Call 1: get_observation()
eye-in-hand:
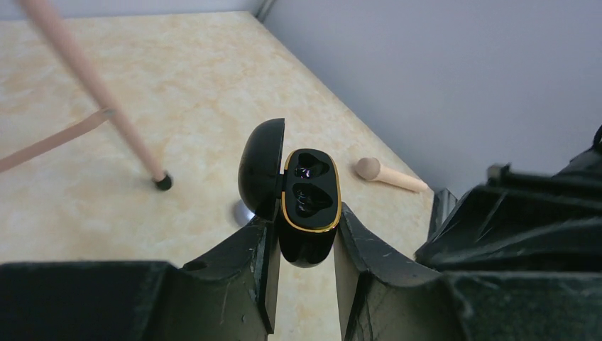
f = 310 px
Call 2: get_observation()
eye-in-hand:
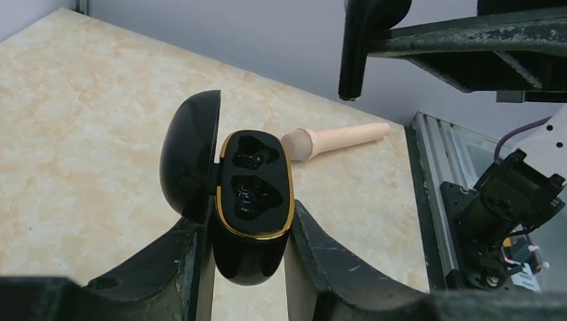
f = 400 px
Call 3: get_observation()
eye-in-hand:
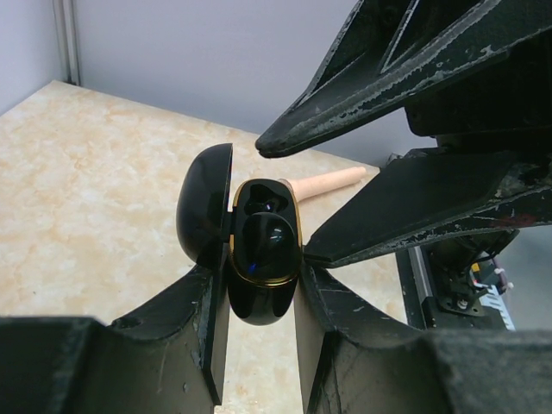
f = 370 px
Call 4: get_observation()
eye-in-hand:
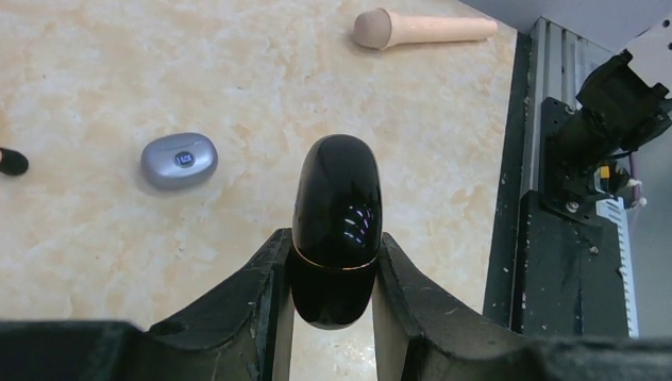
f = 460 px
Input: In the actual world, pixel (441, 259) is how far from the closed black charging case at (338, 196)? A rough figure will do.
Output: Roughly 35 cm
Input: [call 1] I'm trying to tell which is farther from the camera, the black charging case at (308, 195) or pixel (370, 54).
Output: Pixel (370, 54)
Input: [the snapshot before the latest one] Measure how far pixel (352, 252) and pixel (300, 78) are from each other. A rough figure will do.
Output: Roughly 71 cm
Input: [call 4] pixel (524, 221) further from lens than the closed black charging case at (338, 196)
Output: Yes
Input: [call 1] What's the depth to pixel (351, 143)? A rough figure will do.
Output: Roughly 72 cm
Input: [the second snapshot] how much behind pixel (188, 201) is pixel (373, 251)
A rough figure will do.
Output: Roughly 42 cm
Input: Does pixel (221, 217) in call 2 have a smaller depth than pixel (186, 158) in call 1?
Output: Yes
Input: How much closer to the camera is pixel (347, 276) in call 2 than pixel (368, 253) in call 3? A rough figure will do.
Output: 3 cm
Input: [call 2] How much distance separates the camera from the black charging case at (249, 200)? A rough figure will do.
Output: Roughly 12 cm
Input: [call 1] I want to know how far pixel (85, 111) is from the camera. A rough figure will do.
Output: Roughly 37 cm
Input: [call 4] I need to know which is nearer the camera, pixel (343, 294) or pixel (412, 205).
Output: Pixel (343, 294)
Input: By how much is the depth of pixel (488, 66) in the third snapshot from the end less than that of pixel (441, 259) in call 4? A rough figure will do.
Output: 30 cm
